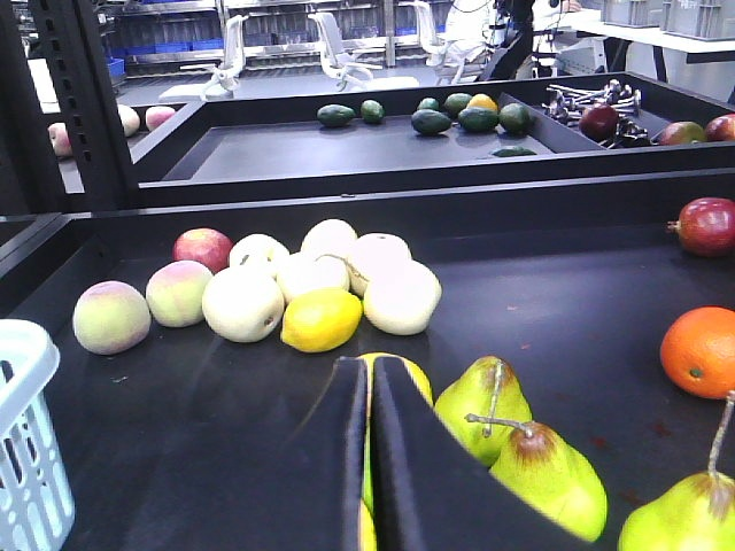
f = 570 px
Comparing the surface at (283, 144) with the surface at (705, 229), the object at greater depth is the surface at (283, 144).
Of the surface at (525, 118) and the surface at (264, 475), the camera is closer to the surface at (264, 475).
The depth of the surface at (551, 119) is 4 ft.
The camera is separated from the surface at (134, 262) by 3 ft.
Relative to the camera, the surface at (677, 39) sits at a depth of 7 ft.
